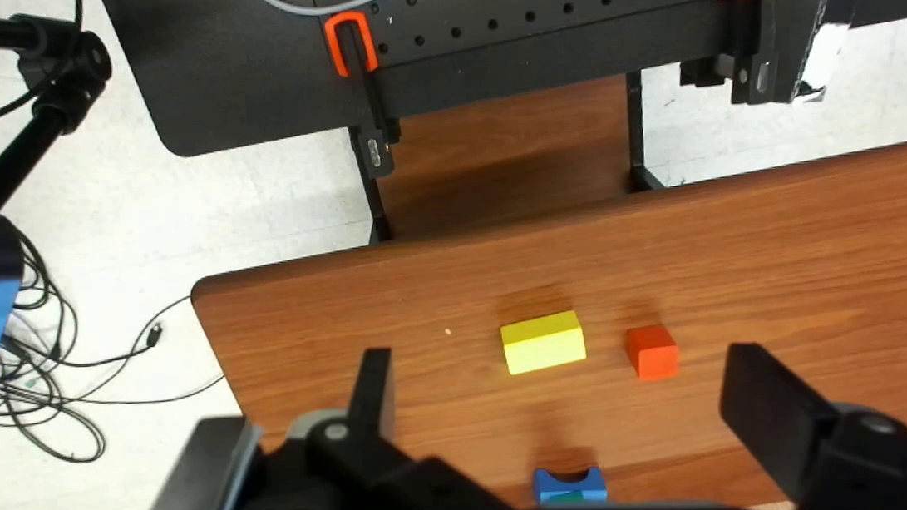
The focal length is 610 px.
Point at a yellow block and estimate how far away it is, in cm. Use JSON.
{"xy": [541, 339], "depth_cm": 46.8}
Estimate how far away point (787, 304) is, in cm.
49.0
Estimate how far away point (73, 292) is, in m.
1.322
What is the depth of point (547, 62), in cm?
46.0
